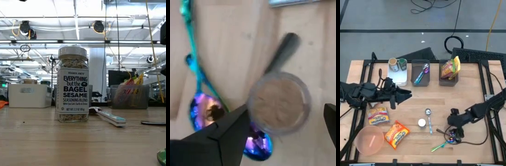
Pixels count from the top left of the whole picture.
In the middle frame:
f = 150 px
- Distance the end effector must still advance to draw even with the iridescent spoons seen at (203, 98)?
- ~2.7 cm
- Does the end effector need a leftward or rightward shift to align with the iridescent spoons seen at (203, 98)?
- left
